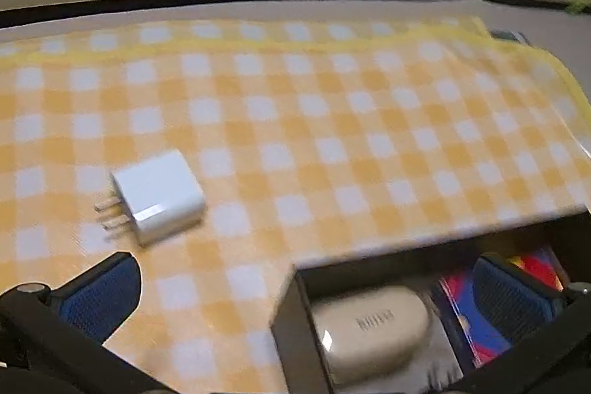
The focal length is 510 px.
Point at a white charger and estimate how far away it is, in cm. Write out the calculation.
Position in the image: (160, 197)
Edge pixels: (132, 164), (164, 237)
Size in pixels = sqrt((164 - 132)^2 + (237 - 164)^2) = 80 px
Physical size: about 4.5 cm
Depth = focal length * physical size / size in pixels = 510 * 4.5 / 80 = 28.7 cm
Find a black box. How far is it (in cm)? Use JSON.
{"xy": [301, 328], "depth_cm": 20.9}
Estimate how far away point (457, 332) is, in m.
0.267
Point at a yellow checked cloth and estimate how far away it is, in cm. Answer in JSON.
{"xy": [307, 120], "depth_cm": 35.4}
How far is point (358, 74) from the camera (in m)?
0.396
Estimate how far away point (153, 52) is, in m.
0.349
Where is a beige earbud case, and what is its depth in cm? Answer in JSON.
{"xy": [368, 328], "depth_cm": 23.3}
